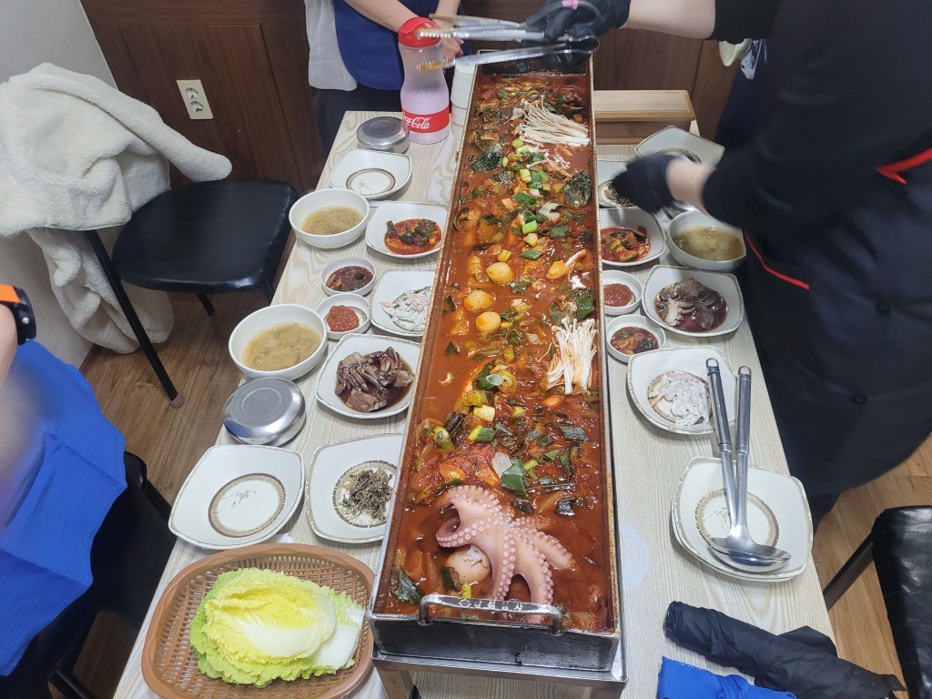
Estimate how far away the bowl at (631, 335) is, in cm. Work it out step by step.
Opposite edges: (605, 338), (665, 338)
Physical size ≈ 8.7 cm
Size in pixels = 665 - 605 = 60 px
Focal length ≈ 700 px
Distance = focal length * physical size / size in pixels = 700 * 8.7 / 60 = 101.5 cm
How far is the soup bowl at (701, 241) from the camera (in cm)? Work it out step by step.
Opposite edges: (667, 243), (744, 243)
Physical size ≈ 12.4 cm
Size in pixels = 744 - 667 = 77 px
Distance = focal length * physical size / size in pixels = 700 * 12.4 / 77 = 112.7 cm
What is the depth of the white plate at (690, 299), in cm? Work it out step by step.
Opposite edges: (642, 296), (744, 310)
Physical size ≈ 15.6 cm
Size in pixels = sqrt((744 - 642)^2 + (310 - 296)^2) = 103 px
Distance = focal length * physical size / size in pixels = 700 * 15.6 / 103 = 106.0 cm
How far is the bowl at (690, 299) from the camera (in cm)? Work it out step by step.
Opposite edges: (642, 296), (744, 310)
Physical size ≈ 15.6 cm
Size in pixels = sqrt((744 - 642)^2 + (310 - 296)^2) = 103 px
Distance = focal length * physical size / size in pixels = 700 * 15.6 / 103 = 106.0 cm
